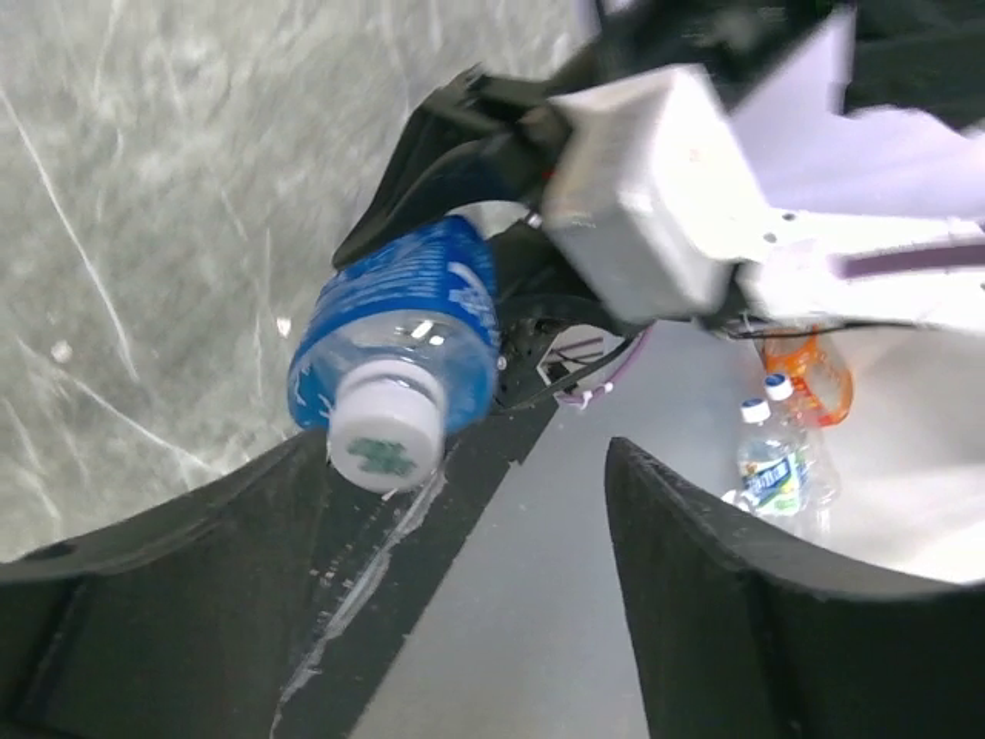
Would you mind estimating how wide the white cap located at <391, 404> is (cm)? Digits only.

3.0

Find the distance between the white cap located at <391, 404> and the bottle located at <391, 370>. Give it in cm. Digits only.

1.3

